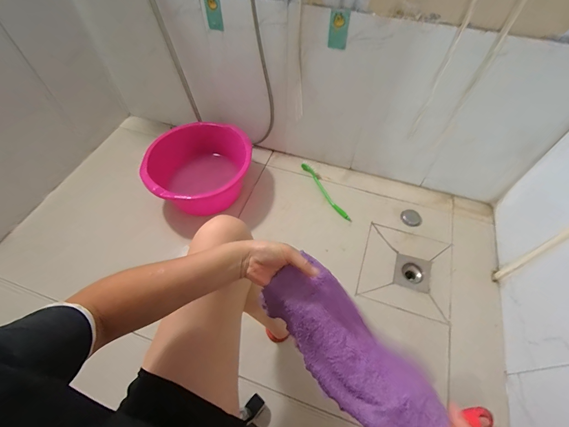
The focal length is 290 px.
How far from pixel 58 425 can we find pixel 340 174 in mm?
1244

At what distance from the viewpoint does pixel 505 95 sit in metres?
0.887

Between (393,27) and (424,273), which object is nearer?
(393,27)

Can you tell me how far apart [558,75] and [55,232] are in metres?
1.723

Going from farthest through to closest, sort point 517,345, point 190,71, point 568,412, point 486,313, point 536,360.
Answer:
point 190,71 → point 486,313 → point 517,345 → point 536,360 → point 568,412

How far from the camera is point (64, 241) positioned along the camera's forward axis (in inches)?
43.52

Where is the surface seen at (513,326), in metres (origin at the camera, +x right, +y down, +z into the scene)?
(0.713, 0.351, 0.905)

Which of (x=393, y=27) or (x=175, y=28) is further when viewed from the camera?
(x=175, y=28)

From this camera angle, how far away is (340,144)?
1.247 meters

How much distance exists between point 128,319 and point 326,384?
0.304 metres

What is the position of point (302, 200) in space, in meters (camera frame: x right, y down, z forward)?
(0.075, -0.056, 1.226)

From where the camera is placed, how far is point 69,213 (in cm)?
109.4

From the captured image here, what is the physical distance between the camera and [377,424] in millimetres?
391

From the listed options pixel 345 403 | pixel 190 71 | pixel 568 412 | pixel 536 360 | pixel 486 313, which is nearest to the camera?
pixel 345 403

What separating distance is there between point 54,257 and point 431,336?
4.574 ft

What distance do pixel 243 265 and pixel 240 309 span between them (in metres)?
0.201

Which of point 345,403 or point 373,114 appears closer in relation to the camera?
point 345,403

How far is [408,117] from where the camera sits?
3.364 ft

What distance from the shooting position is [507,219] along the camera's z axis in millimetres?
1126

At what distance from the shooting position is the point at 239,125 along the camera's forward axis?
1.263 metres

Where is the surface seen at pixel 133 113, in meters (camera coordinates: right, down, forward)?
(-0.780, -0.519, 1.501)

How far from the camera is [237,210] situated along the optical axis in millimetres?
1207

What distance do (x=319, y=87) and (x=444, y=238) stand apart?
761 millimetres
